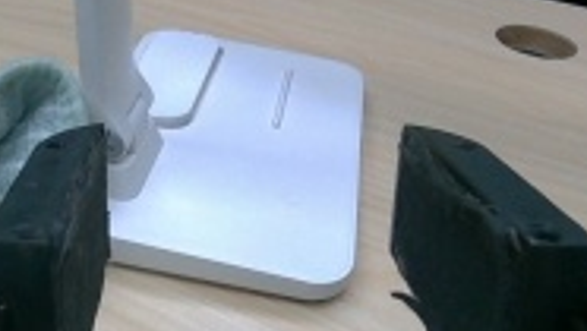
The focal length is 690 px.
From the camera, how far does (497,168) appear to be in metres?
0.092

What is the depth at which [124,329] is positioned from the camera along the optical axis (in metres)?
0.228

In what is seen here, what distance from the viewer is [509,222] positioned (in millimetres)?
79

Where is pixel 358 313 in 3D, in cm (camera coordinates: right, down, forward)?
(2.1, 5.2, 25.0)

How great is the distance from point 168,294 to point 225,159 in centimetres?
6.8

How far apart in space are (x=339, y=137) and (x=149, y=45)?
112 millimetres

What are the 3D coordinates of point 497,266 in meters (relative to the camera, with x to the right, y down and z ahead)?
(0.021, 0.011, 0.078)

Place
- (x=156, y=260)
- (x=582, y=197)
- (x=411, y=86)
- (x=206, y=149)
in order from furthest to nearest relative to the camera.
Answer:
(x=411, y=86) → (x=582, y=197) → (x=206, y=149) → (x=156, y=260)

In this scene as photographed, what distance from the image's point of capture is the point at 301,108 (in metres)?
0.330

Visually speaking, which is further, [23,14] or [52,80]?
[23,14]

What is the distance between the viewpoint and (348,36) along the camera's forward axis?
17.12 inches

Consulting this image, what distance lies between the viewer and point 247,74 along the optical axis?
1.149 ft

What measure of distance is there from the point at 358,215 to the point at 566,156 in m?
0.120

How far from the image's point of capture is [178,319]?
235 mm

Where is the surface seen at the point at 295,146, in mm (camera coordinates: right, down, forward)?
(0, -8, 304)

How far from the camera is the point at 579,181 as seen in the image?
0.334 metres

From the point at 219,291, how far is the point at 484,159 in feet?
0.553

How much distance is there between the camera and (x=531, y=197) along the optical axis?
3.32 inches

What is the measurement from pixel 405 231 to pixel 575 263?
0.097 feet

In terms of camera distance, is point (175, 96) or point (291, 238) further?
point (175, 96)

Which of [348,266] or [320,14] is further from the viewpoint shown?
[320,14]

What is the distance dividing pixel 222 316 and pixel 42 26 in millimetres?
250

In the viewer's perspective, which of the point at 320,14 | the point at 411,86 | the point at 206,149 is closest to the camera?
the point at 206,149
